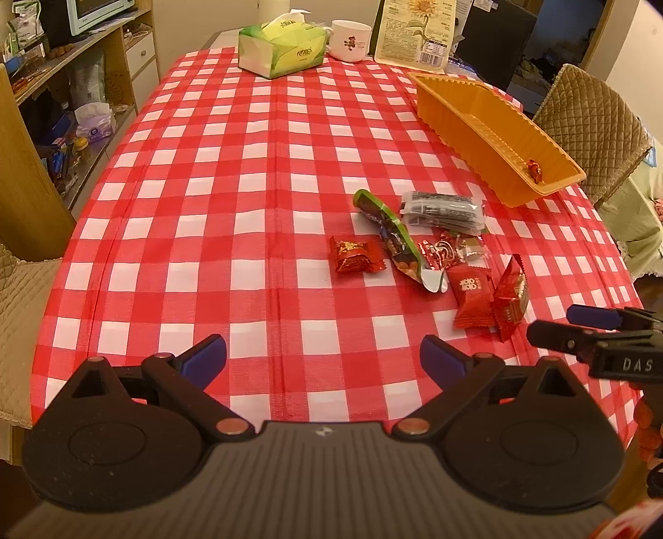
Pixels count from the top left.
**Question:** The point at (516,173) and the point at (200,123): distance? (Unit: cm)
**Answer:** 40.9cm

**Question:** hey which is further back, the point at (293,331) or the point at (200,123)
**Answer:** The point at (200,123)

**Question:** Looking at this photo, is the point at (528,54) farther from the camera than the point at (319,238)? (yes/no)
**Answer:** Yes

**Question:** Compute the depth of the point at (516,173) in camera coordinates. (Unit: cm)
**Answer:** 30.6cm

